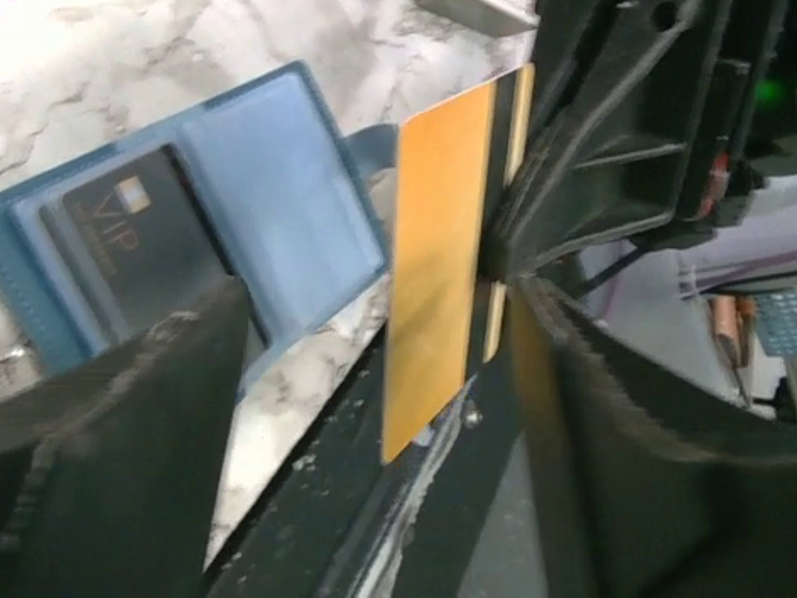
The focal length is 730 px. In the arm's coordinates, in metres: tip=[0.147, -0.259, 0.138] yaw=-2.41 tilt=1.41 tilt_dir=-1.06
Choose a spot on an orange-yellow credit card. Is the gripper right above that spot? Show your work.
Orange-yellow credit card: pixel (461, 141)
Where the gripper would land: (382, 293)
Error right in the image ≈ 0.003 m
Error up in the image ≈ 0.032 m
Image right, in the arm's axes = (cos(yaw), sin(yaw)) = (cos(-2.41), sin(-2.41)) = (-0.744, -0.668)
Image up, in the arm's axes = (-sin(yaw), cos(yaw)) = (0.668, -0.744)
Move = error right * image right + error up * image up = 0.003 * (-0.744, -0.668) + 0.032 * (0.668, -0.744) = (0.019, -0.026) m
New position = tip + move = (0.147, -0.259) + (0.019, -0.026) = (0.166, -0.285) m
Distance to move = sqrt(0.019^2 + (-0.026)^2) = 0.032 m
Lined up (within 0.02 m)? 0.032 >= 0.02, so no
